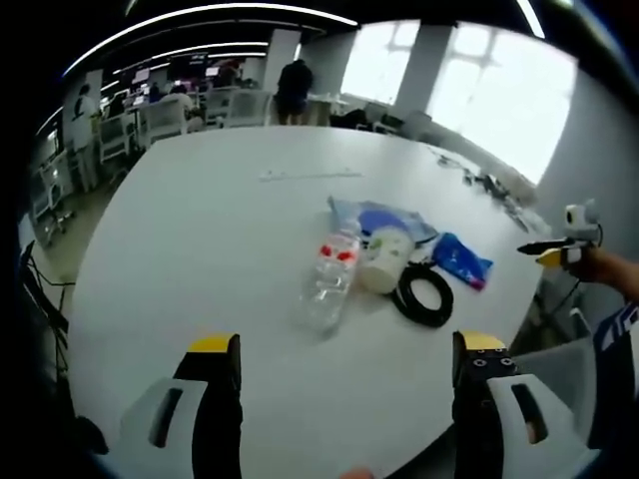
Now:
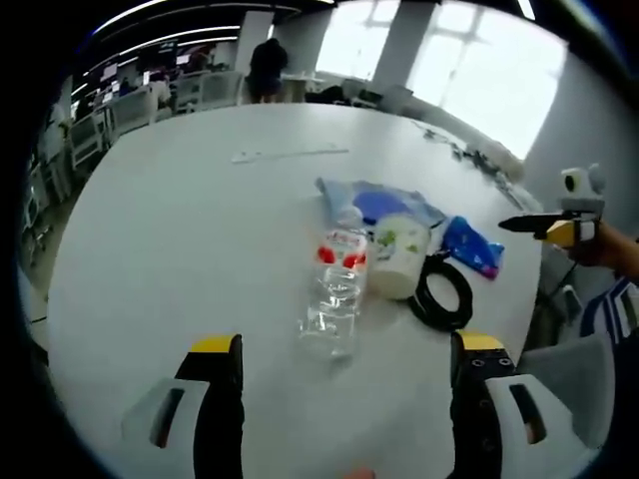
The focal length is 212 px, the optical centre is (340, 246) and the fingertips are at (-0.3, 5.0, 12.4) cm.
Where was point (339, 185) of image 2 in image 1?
[347, 203]
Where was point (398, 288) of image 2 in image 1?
[380, 283]
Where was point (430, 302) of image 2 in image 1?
[412, 300]
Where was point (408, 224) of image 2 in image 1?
[396, 234]
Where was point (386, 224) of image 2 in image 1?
[378, 234]
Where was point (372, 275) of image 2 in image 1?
[361, 272]
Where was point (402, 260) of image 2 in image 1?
[385, 261]
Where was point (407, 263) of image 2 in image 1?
[388, 263]
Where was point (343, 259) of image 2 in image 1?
[337, 255]
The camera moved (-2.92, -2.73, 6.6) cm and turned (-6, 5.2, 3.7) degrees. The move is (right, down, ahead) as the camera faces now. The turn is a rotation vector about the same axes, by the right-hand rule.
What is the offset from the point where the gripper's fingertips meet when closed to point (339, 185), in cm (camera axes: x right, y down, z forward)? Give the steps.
In image 1: (347, 203)
Lens distortion: small
Without the rotation = (347, 203) rotated by (6, -5.2, -3.7) degrees = (324, 179)
Disparity in x = 324 − 339 = -15 px
Pixels from centre = 324 − 340 = -16 px
Depth = (focal length × move right − pixels from centre × move ahead) ÷ disparity = (212 × (-2.92) − (-16) × 6.6) ÷ (-15) = (-619.04 − (-105.6)) ÷ (-15) = -513.44 ÷ (-15) = 34.2 cm
Right of the camera ≈ 0.0 cm
Down from the camera ≈ -10.2 cm
Offset = (right, down, depth) − fingertips = (0.0, -10.2, 34.2) − (-0.3, 5.0, 12.4) = (0.3, -15.2, 21.8) cm
Between the fingers? no
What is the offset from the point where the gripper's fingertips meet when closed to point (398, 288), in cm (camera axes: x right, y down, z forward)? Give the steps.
In image 1: (380, 283)
Lens distortion: small
Without the rotation = (380, 283) rotated by (6, -5.2, -3.7) degrees = (362, 258)
Disparity in x = 362 − 398 = -36 px
Pixels from centre = 362 − 340 = 22 px
Depth = (focal length × move right − pixels from centre × move ahead) ÷ disparity = (212 × (-2.92) − 22 × 6.6) ÷ (-36) = (-619.04 − 145.2) ÷ (-36) = -764.24 ÷ (-36) = 21.2 cm
Right of the camera ≈ 6.1 cm
Down from the camera ≈ 4.4 cm
Offset = (right, down, depth) − fingertips = (6.1, 4.4, 21.2) − (-0.3, 5.0, 12.4) = (6.4, -0.6, 8.8) cm
Between the fingers? no
